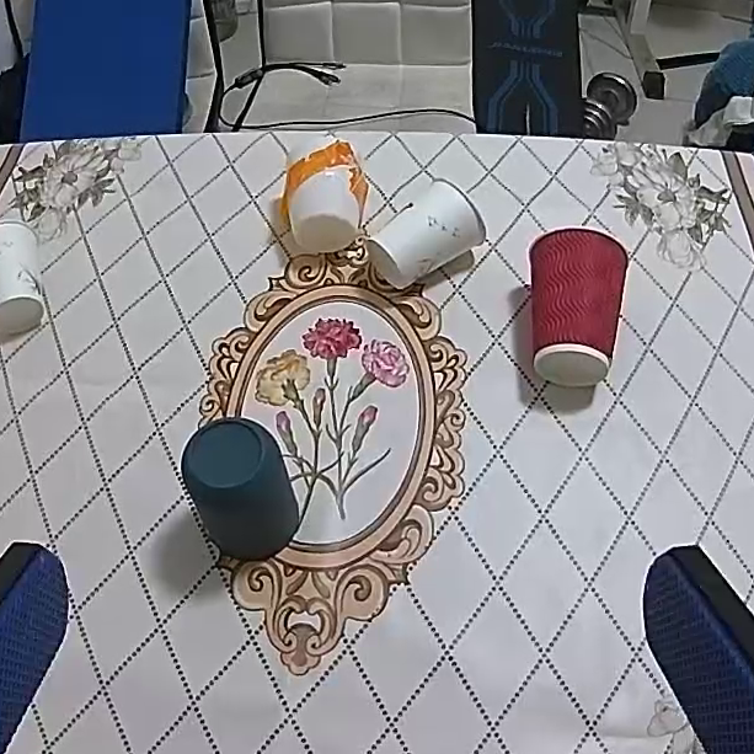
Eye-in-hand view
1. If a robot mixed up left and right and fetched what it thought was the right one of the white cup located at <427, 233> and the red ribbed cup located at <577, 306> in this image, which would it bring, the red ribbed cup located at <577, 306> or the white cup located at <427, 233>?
the white cup
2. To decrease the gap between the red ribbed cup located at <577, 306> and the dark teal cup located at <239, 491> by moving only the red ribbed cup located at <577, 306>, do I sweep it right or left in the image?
left
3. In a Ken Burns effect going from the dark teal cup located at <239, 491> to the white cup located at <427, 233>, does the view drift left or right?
right
